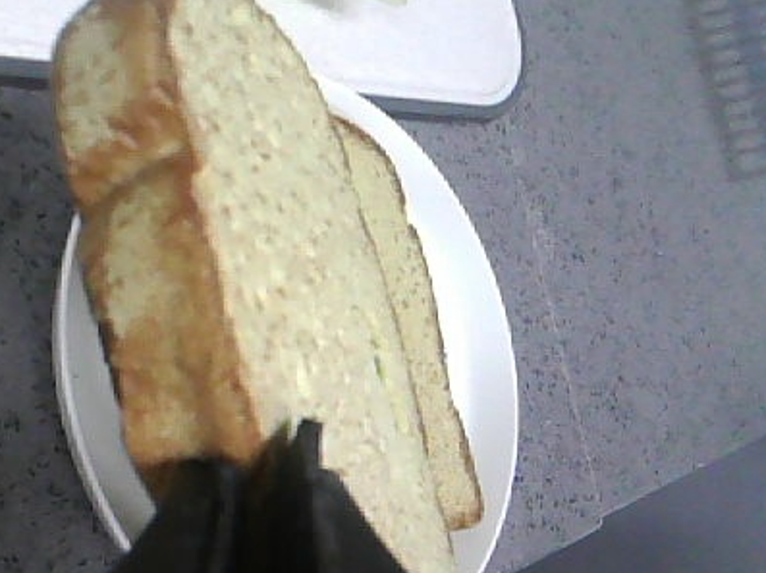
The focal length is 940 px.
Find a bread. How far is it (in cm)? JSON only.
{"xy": [384, 209], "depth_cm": 30.3}
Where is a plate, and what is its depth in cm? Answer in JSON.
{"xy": [473, 325], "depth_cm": 34.9}
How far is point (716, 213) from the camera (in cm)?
53.5
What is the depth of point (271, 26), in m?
0.161
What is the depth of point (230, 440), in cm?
11.7
